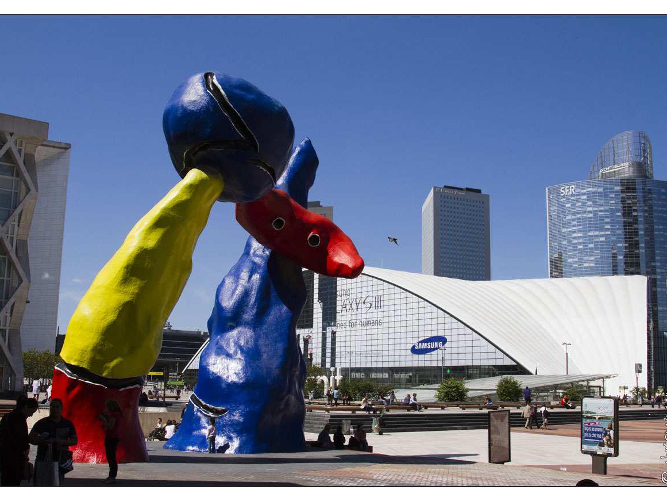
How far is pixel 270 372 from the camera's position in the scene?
14.2 meters

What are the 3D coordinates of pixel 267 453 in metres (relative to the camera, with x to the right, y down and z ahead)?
(-1.45, 4.45, 13.63)

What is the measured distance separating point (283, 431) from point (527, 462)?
5857 mm

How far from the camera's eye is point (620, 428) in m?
28.7

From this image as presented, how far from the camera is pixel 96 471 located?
895 cm

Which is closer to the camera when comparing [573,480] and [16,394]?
[573,480]

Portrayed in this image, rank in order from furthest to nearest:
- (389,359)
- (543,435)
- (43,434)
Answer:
1. (389,359)
2. (543,435)
3. (43,434)

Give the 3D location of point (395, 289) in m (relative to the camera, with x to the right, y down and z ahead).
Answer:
(7.39, 4.66, 74.07)

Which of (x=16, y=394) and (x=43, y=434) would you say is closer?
(x=43, y=434)

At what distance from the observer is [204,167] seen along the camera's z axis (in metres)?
11.2

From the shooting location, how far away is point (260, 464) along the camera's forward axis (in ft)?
37.8

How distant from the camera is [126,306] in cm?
981

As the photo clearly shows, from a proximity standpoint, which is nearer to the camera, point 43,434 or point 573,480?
point 43,434

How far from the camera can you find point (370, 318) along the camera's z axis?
7729cm

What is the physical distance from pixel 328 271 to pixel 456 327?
53781mm

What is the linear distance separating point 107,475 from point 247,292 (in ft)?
23.2

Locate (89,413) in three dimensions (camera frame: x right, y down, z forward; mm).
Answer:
(-3871, 2593, 9833)

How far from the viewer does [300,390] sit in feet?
49.8

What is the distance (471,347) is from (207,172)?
58.2 metres

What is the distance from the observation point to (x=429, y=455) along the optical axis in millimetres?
16398

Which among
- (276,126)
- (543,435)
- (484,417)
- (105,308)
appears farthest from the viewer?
(484,417)

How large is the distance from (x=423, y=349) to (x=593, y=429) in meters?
60.3

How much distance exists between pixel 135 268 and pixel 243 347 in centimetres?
509
